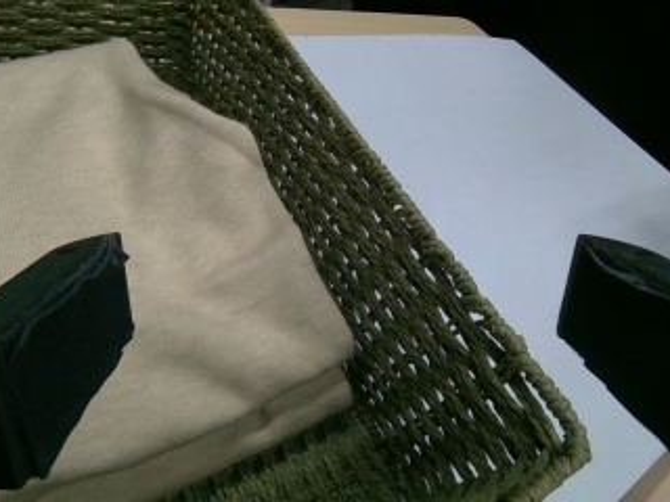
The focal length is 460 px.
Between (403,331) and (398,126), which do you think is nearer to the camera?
(403,331)

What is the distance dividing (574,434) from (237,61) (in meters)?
0.27

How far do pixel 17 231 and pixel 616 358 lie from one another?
22.1cm

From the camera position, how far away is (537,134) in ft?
1.79

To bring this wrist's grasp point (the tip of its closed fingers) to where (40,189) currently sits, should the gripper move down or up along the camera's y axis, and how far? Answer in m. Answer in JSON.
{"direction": "up", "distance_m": 0.031}

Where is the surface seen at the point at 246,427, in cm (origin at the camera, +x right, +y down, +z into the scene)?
(-4.2, 8.2, 20.9)

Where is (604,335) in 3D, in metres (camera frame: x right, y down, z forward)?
(0.048, 0.015, 0.082)

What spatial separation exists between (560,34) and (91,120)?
91.3 centimetres

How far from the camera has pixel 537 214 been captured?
0.44m

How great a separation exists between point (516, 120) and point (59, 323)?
570 mm

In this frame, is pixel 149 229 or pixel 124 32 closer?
pixel 149 229

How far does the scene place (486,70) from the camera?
611 millimetres

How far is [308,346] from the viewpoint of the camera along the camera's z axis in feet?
0.72

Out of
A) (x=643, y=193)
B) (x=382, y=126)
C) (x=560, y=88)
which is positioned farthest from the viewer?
(x=560, y=88)

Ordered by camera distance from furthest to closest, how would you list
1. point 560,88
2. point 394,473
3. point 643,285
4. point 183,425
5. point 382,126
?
point 560,88
point 382,126
point 394,473
point 183,425
point 643,285

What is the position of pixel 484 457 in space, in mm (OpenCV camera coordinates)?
(60, 83, 184)

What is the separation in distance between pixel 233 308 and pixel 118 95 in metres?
0.15

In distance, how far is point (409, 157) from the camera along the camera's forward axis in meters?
0.43

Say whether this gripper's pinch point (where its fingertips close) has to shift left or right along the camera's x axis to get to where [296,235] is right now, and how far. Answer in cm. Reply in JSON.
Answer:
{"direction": "left", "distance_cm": 2.5}

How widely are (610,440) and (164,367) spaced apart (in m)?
0.29

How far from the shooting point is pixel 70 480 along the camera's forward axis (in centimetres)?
15.5

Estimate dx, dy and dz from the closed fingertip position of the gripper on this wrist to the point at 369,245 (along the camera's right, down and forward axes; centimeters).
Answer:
(1.1, -0.4, 10.7)

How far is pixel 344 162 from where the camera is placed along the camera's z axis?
222 millimetres

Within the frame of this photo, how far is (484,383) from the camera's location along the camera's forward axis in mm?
179

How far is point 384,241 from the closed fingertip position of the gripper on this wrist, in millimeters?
101

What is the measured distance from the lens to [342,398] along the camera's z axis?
237 millimetres
